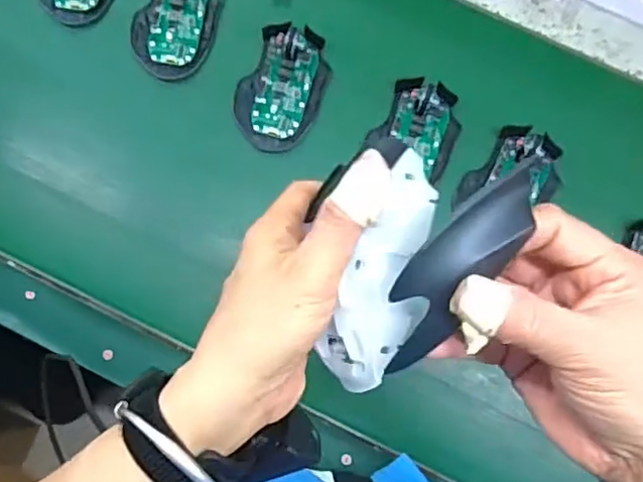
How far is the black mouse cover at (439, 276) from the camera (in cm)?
25.7
